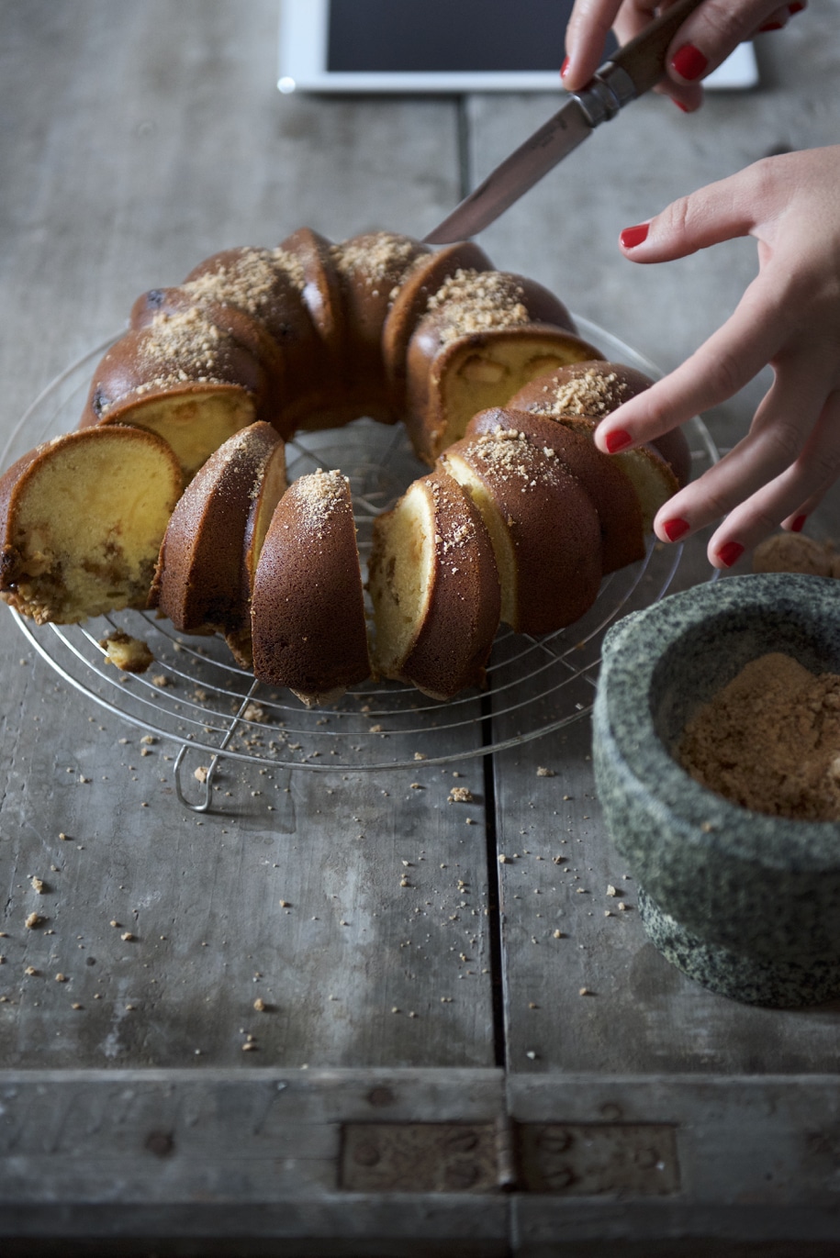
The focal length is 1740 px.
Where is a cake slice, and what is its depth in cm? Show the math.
Location: (222, 539)
Edges: (192, 631), (257, 423)
Size in pixels = sqrt((257 - 192)**2 + (631 - 423)**2) = 218 px
Actual size ~ 8.0 cm
Distance = focal length * actual size / size in pixels = 1740 * 8.0 / 218 = 63.9 cm
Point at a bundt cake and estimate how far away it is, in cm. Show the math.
Location: (330, 342)
Edges: (95, 369), (568, 319)
Size in pixels = sqrt((568 - 95)**2 + (369 - 319)**2) = 476 px
Actual size ~ 19.2 cm
Distance = focal length * actual size / size in pixels = 1740 * 19.2 / 476 = 70.2 cm
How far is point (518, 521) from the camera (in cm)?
63.1
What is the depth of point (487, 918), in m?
0.614
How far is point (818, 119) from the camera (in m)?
0.911
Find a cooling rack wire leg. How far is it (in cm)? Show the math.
Location: (213, 760)
Edges: (183, 804), (254, 678)
Size in pixels = sqrt((254 - 183)**2 + (804 - 678)**2) = 145 px
Actual size ~ 5.4 cm
Distance = focal length * actual size / size in pixels = 1740 * 5.4 / 145 = 64.8 cm
